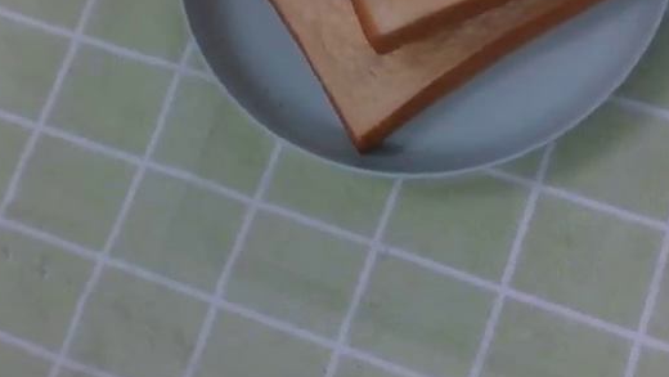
1. How far does the spot at (144,291) lie from the point of view of this shot? Report lengths in centimeters. Digits only.
43.5
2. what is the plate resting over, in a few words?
a light green surface with white grid lines
3. What depth does the camera see the plate near (516,116) at? Report lengths in centimeters. Digits only.
42.2
4. 20 cm — is the spot at (147,153) closer than that to the camera? Return a boolean.
false
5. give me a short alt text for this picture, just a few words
sliced bread on a plate over a green checked surface
6. Measure how far the plate near (516,116) and the spot at (147,153) are from each other. Report lengths in centimeters. Digits only.
14.1
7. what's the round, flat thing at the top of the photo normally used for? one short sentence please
it's normally used for serving and eating food.
